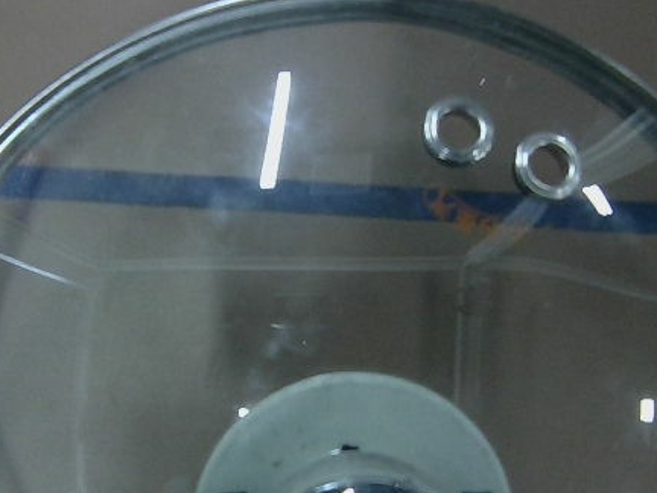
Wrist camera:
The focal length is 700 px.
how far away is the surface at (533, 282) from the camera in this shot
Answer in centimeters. It's about 22 centimeters away.
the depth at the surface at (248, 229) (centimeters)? Close to 22 centimeters.
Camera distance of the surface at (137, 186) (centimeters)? Somewhere near 22 centimeters.
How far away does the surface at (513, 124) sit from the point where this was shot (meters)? Somewhere near 0.22 meters.
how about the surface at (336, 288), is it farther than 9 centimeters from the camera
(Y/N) Y
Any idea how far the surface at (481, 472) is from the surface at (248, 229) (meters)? Straight line: 0.10 meters.
